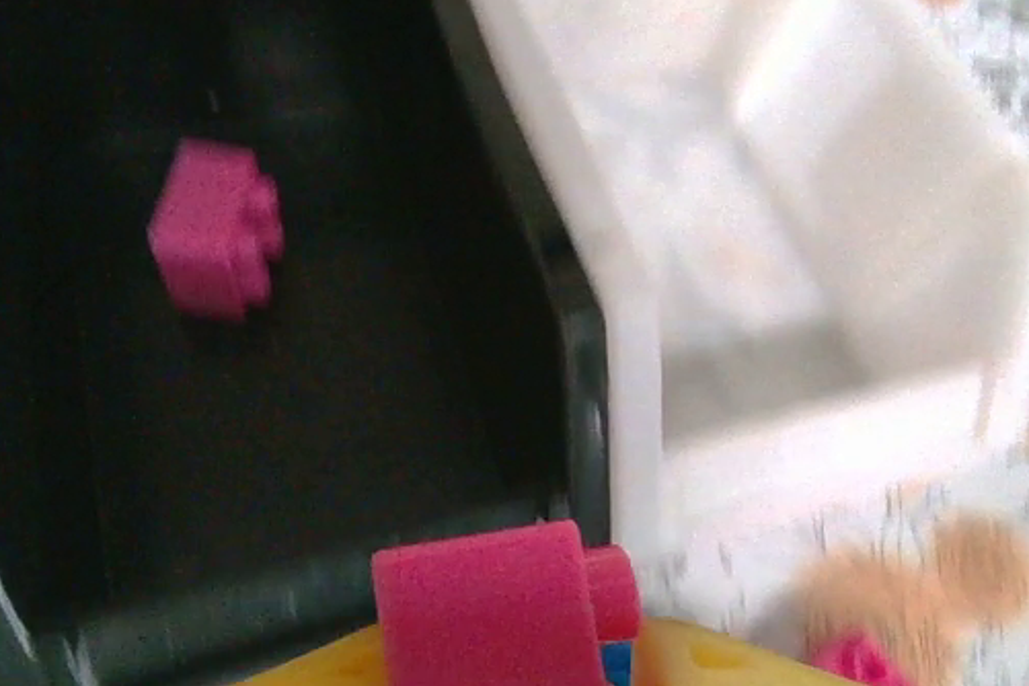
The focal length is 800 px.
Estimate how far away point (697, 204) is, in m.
0.269
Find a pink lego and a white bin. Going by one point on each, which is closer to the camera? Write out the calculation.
Pink lego: pixel (216, 226), depth ≈ 20.0 cm
White bin: pixel (814, 226), depth ≈ 25.8 cm
Comparison: 20.0 < 25.8
Closer: pink lego
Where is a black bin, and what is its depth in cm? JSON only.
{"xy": [148, 498], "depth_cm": 19.6}
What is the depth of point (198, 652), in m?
0.153
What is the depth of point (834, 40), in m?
0.233
